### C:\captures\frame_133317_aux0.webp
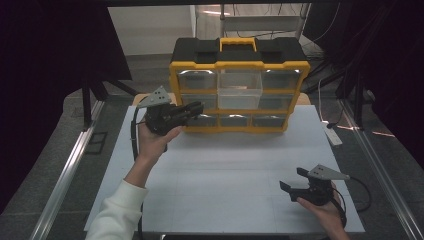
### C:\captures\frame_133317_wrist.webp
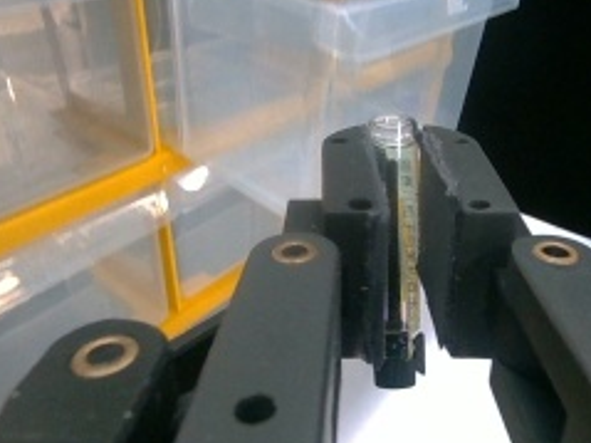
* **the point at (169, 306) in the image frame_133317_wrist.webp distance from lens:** 283 mm.
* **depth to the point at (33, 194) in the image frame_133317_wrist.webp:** 201 mm.
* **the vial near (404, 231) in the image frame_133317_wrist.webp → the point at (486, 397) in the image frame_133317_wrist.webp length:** 346 mm.
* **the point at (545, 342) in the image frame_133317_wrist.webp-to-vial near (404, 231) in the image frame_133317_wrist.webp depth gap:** 33 mm.
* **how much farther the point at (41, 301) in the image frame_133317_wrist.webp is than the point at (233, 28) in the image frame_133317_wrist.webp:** 47 mm.
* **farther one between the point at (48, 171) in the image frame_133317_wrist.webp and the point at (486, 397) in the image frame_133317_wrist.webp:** The point at (486, 397) in the image frame_133317_wrist.webp.
